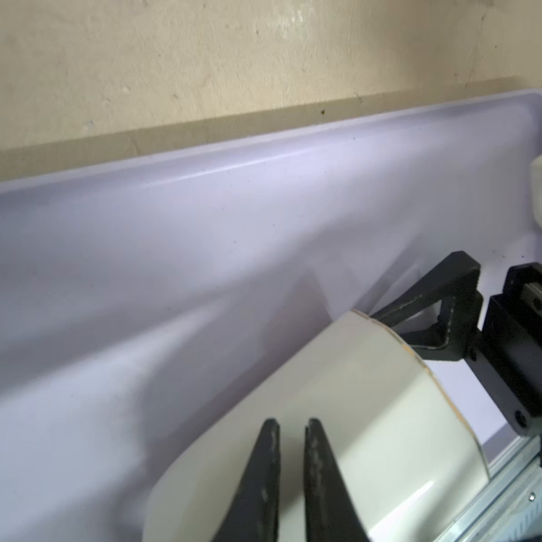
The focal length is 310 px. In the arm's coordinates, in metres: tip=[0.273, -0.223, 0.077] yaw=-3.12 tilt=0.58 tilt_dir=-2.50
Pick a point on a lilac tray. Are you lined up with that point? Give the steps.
Lilac tray: pixel (96, 300)
Spot straight below the gripper: (241, 361)
Gap right in the image: about -0.055 m
Gap up in the image: about 0.035 m
Image right, in the arm's axes = (cos(yaw), sin(yaw)) = (cos(-3.12), sin(-3.12)) = (-1.000, -0.022)
Image up, in the arm's axes = (-sin(yaw), cos(yaw)) = (0.022, -1.000)
Move = gap right * image right + gap up * image up = -0.055 * (-1.000, -0.022) + 0.035 * (0.022, -1.000) = (0.056, -0.034) m
New position = tip + move = (0.273, -0.223) + (0.056, -0.034) = (0.329, -0.257) m
Length of the move = sqrt(0.056^2 + (-0.034)^2) = 0.066 m
Lined up (within 0.02 m)? 0.066 >= 0.02, so no
